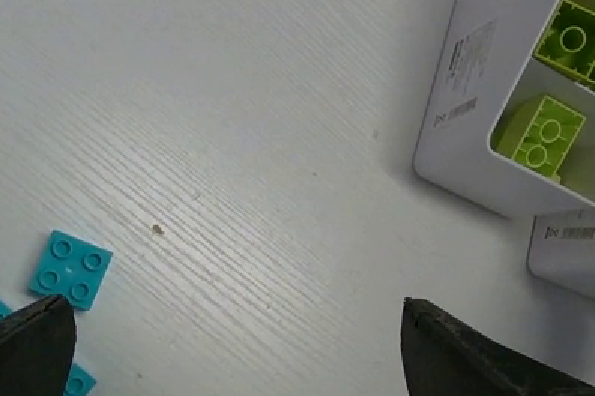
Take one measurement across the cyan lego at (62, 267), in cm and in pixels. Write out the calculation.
True span ≈ 3.0 cm
Endpoints: (41, 259), (99, 283)
Span in pixels = √((99 - 41)² + (283 - 259)²) = 63 px
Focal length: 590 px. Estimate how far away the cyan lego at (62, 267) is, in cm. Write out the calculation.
Distance = focal length · true span / span in pixels = 590 · 3.0 / 63 = 28.1 cm
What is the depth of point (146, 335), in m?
0.318
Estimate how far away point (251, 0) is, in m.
0.356
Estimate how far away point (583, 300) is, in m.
0.424
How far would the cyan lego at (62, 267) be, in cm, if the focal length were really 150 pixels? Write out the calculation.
Distance = focal length · true span / span in pixels = 150 · 3.0 / 63 = 7.1 cm
